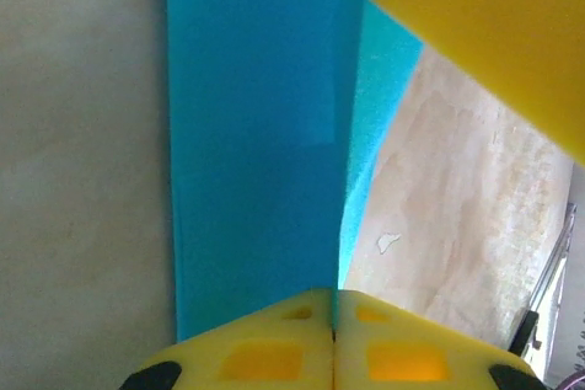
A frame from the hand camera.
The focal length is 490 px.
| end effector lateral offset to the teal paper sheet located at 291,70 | 0.3 inches left |
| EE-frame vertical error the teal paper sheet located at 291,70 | 1.8 inches up |
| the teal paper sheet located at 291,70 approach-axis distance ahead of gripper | 0.4 inches |
